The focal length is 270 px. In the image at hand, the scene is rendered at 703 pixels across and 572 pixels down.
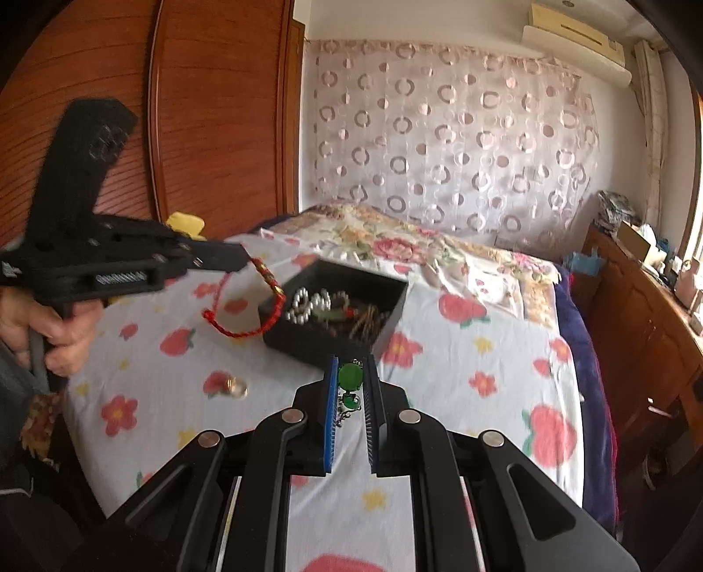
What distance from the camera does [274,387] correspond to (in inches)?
9.98

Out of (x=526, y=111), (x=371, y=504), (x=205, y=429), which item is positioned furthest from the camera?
(x=526, y=111)

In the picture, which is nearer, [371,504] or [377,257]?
[371,504]

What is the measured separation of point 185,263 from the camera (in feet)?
0.422

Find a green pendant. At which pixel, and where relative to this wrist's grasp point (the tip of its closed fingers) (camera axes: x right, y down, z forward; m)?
[349,375], offset (-0.001, -0.003, -0.017)

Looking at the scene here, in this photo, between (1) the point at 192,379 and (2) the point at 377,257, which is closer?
(1) the point at 192,379

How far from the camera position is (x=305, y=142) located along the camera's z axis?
207.2 centimetres

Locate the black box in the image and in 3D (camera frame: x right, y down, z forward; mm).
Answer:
(304, 339), at (-45, 41, 259)

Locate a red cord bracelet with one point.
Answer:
(247, 303)

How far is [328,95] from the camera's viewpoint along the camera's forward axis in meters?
1.766

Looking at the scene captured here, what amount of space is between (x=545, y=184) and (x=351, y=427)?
2072 millimetres

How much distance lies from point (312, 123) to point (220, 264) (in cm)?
231.5

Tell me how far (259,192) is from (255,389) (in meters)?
1.176

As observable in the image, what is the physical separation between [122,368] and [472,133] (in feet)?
7.006

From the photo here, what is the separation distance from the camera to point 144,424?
0.189 metres

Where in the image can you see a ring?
(236, 388)

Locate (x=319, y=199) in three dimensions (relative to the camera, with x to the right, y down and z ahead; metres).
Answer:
(-0.274, -0.874, 2.307)

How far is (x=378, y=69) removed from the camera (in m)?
1.509

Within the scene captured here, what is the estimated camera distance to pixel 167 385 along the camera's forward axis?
0.768 feet

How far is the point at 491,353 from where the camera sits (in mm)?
302

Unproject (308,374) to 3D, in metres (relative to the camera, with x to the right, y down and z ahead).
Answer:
(-0.044, 0.080, 0.271)
